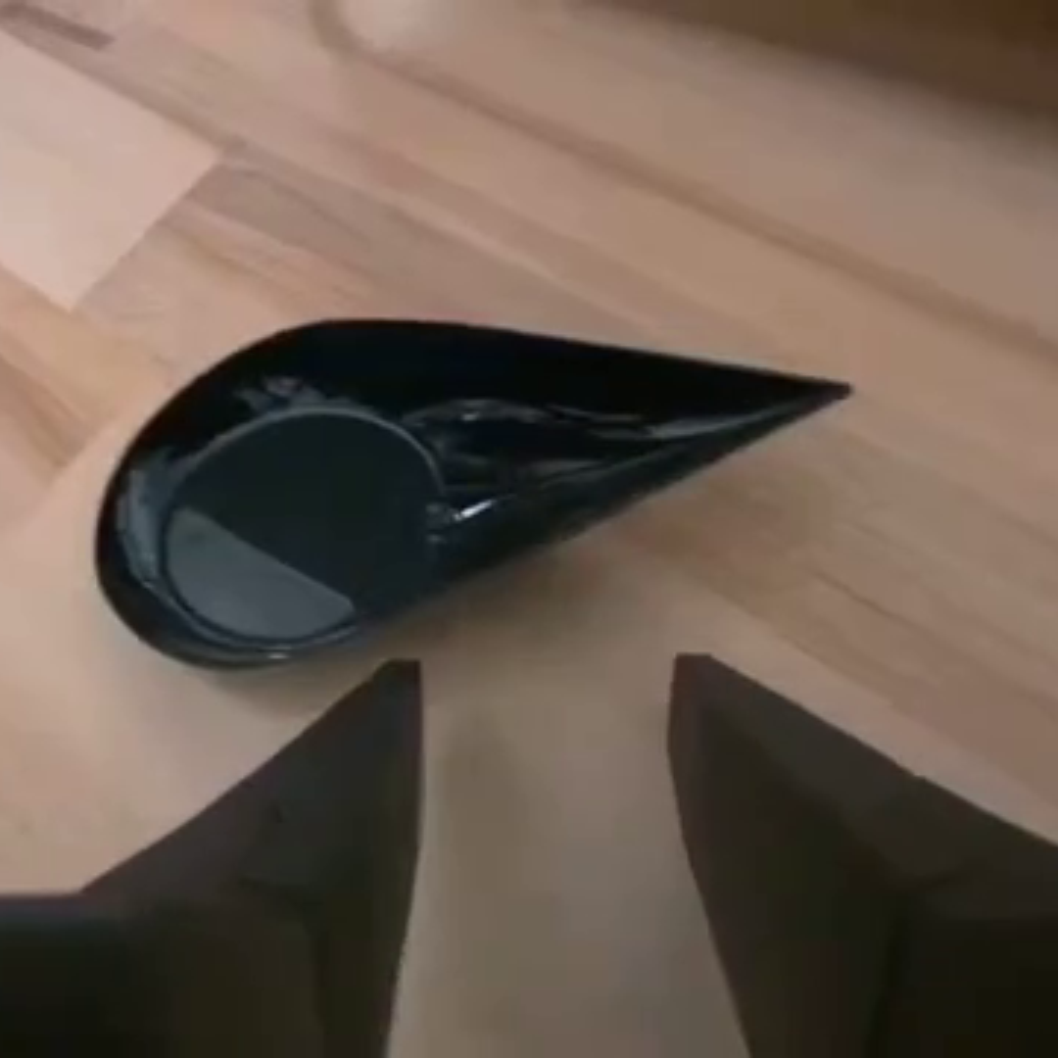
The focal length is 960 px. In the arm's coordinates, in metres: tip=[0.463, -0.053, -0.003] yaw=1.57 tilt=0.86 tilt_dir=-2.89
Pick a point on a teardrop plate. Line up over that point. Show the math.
Teardrop plate: pixel (386, 492)
Where the gripper would land: (574, 721)
Offset right in the image ≈ -0.017 m
Offset up in the image ≈ 0.024 m
Image right, in the arm's axes = (cos(yaw), sin(yaw)) = (cos(1.57), sin(1.57)) = (0.001, 1.000)
Image up, in the arm's axes = (-sin(yaw), cos(yaw)) = (-1.000, 0.001)
Move = offset right × image right + offset up × image up = -0.017 × (0.001, 1.000) + 0.024 × (-1.000, 0.001) = (-0.024, -0.017) m
Goal = tip + move = (0.463, -0.053) + (-0.024, -0.017) = (0.439, -0.070) m
Distance to move = √((-0.024)² + (-0.017)²) = 0.029 m
Lined up to begin with (within 0.02 m)? 0.029 ≥ 0.02, so no
